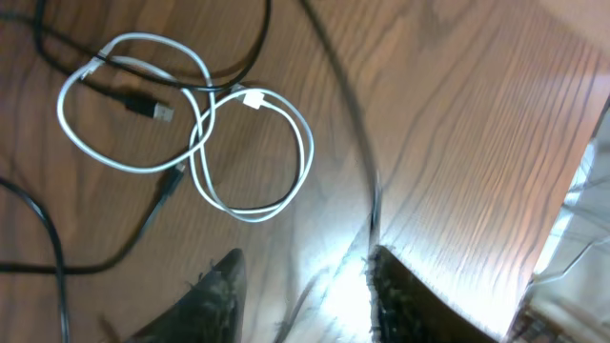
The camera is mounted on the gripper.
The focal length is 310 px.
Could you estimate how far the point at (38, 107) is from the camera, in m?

Approx. 0.228 meters

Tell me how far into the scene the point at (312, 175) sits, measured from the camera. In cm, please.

Approx. 27.8 centimeters

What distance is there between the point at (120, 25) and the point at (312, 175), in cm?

Approx. 19.3 centimeters

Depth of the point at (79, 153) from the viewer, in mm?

Approx. 237 millimeters

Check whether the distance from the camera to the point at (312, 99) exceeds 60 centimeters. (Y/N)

N

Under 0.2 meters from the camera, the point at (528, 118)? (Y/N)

N

